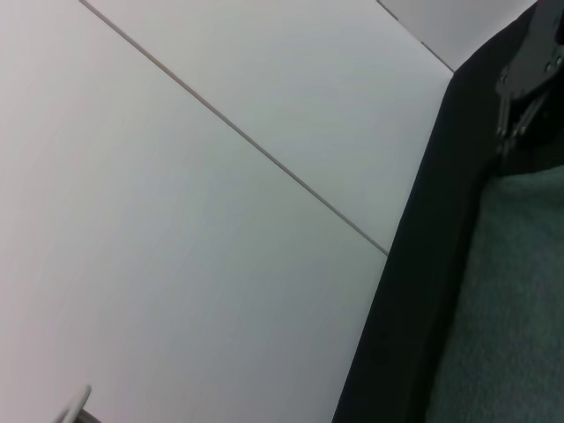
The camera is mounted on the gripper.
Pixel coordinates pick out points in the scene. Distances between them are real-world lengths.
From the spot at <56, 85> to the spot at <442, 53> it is 56.6cm.
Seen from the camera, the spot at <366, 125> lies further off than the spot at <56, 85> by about 19.7cm.
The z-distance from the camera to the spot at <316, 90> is 60.9cm.
